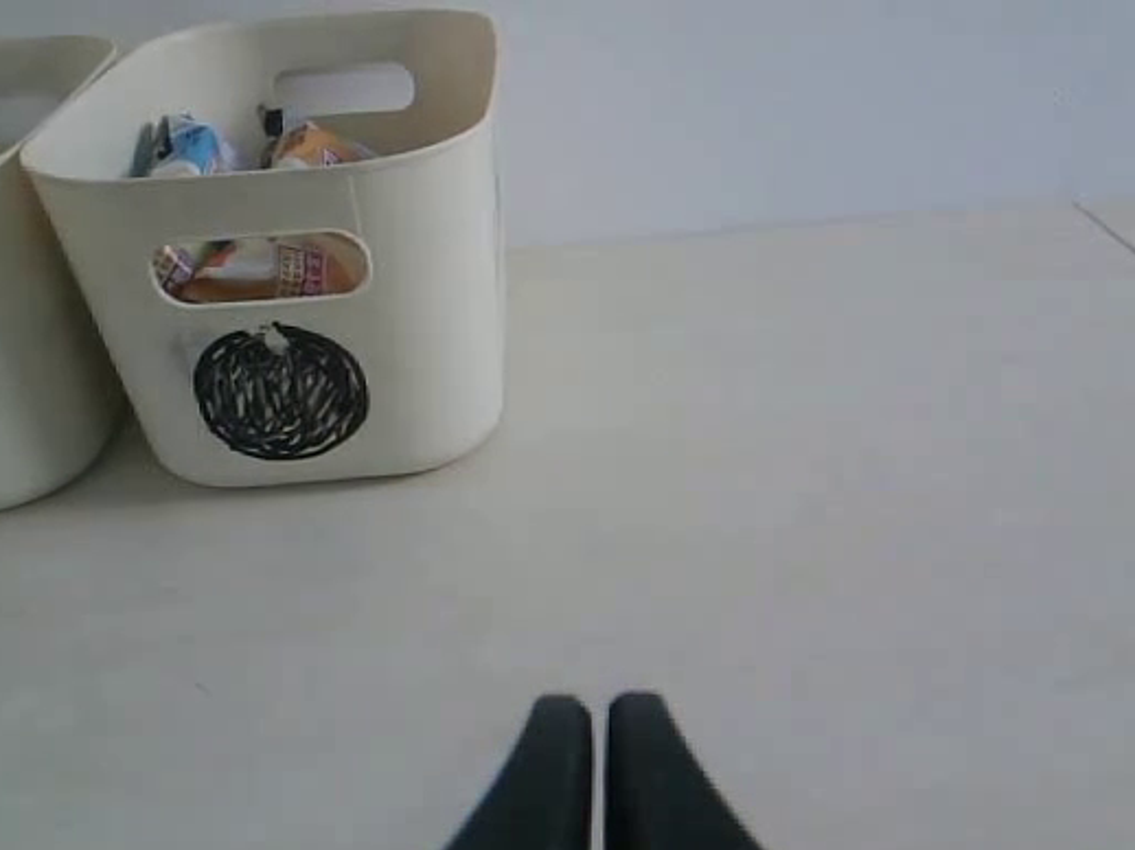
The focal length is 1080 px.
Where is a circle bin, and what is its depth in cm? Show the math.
Pixel: (375, 377)
Endpoints: (75, 268), (499, 233)
Size in pixels = sqrt((499 - 75)^2 + (268 - 233)^2) = 425 px
Actual size: about 16.1 cm
Depth = focal length * actual size / size in pixels = 1080 * 16.1 / 425 = 40.9 cm
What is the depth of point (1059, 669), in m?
0.361
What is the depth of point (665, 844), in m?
0.085
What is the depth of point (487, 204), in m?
0.438
